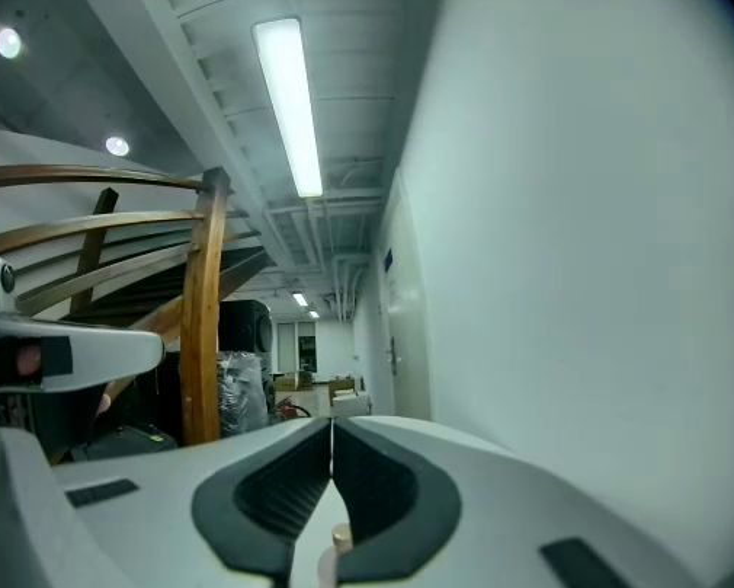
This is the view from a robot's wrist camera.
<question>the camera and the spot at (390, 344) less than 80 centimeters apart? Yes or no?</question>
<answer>No</answer>
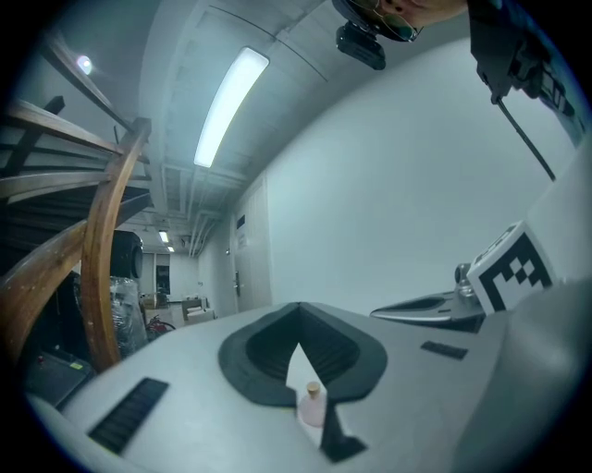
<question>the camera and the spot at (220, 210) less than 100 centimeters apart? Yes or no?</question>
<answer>No</answer>
